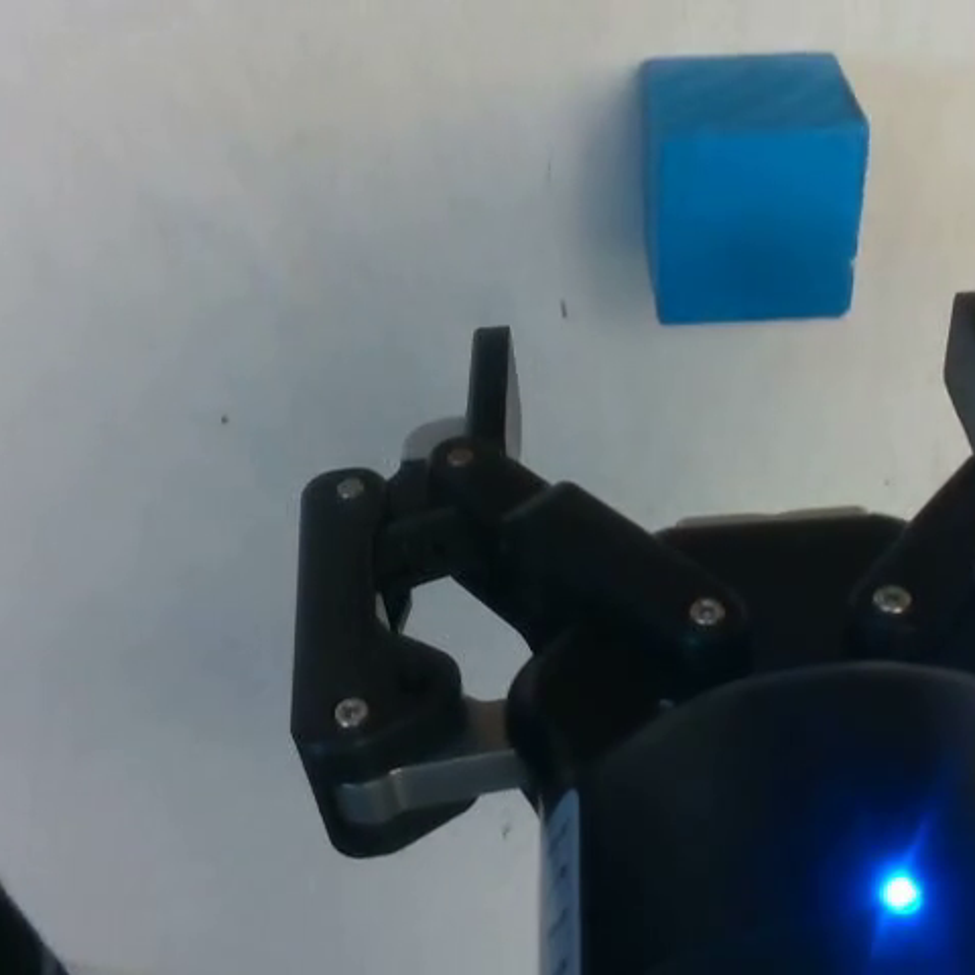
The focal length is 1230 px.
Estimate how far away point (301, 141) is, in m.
0.33
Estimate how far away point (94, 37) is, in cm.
31.5
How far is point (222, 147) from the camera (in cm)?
33.3
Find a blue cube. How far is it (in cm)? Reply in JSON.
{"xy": [752, 187], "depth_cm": 28.3}
